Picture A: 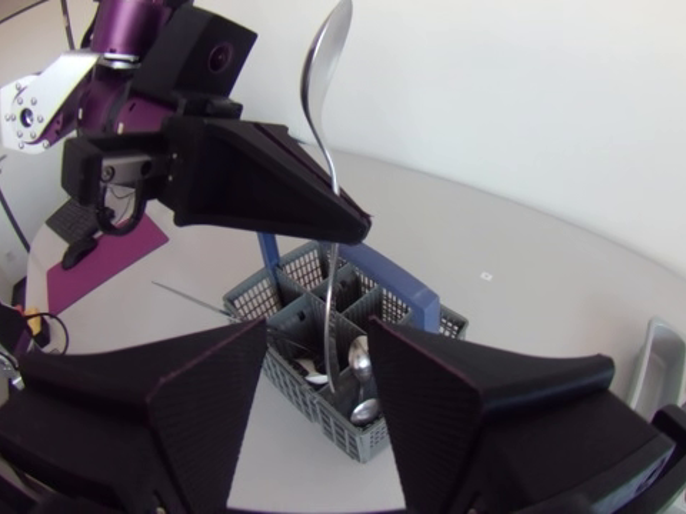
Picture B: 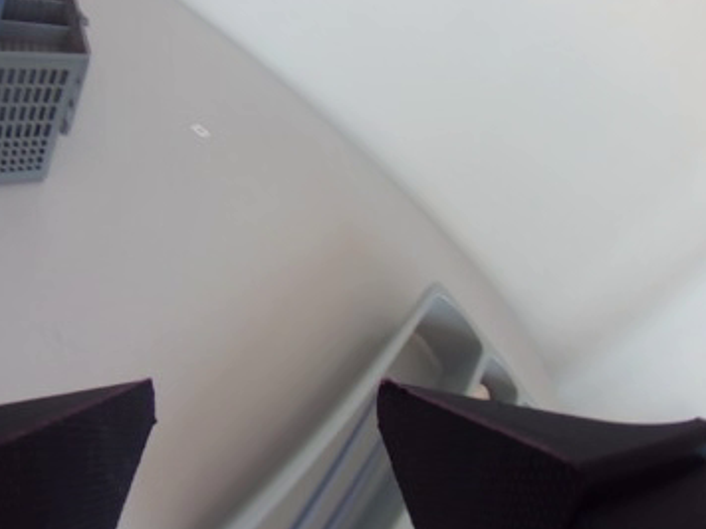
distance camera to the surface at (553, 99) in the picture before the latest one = 19.0 in.
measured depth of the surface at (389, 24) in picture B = 23.6 in.
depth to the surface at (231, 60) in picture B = 24.2 in.
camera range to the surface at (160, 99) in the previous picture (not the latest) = 5.1 in.
